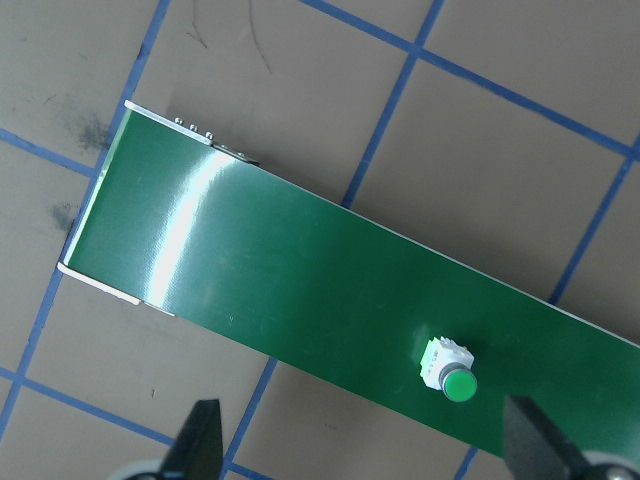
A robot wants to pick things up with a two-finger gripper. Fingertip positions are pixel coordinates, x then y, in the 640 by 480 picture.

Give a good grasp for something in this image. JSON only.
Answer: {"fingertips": [[415, 360], [478, 369]]}

